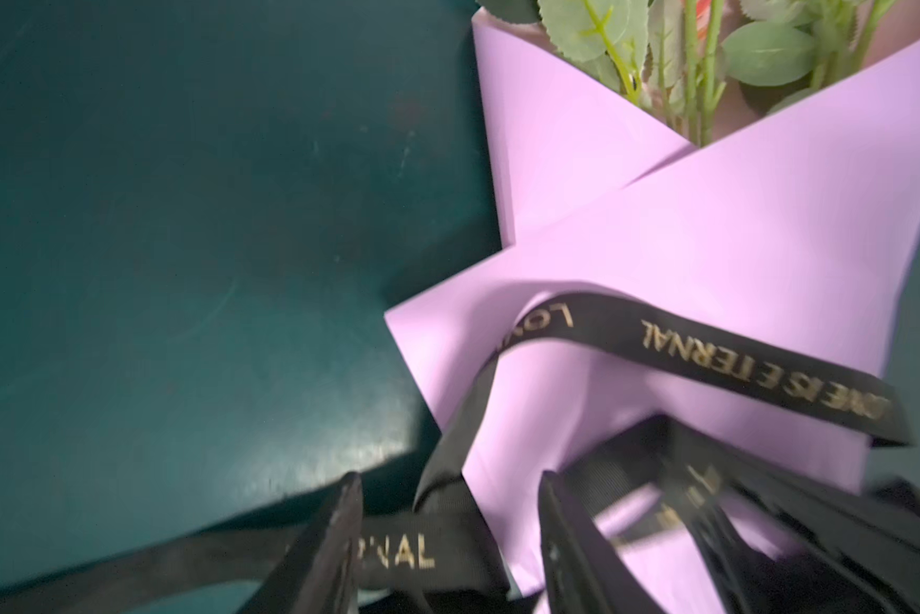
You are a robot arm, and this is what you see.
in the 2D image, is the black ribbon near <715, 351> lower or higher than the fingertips Higher.
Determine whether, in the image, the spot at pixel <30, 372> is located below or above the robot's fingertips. Above.
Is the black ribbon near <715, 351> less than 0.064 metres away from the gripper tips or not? No.
